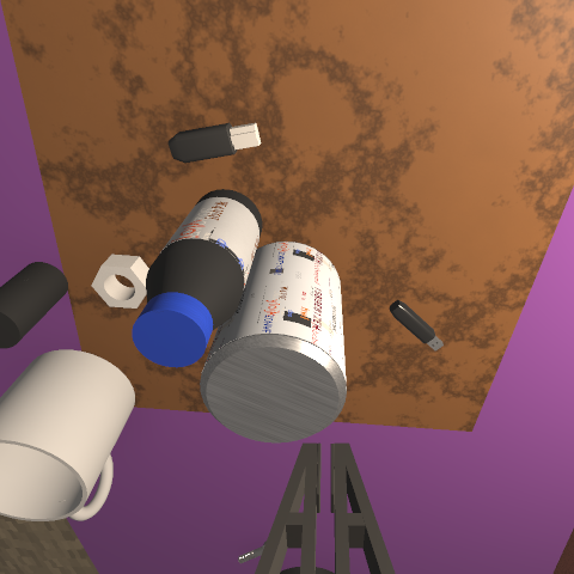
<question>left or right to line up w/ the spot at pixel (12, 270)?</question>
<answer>I'm going with left.</answer>
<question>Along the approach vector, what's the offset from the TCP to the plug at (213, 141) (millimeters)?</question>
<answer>169 millimeters more.</answer>
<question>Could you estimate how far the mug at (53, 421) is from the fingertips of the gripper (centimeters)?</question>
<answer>Close to 24.4 centimeters.</answer>
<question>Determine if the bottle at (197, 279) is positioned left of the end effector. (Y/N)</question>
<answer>Y</answer>
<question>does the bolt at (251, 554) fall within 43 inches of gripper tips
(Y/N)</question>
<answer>Y</answer>
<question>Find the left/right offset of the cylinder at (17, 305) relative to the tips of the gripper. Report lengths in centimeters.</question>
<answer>Roughly 18.8 centimeters left for the cylinder at (17, 305).</answer>
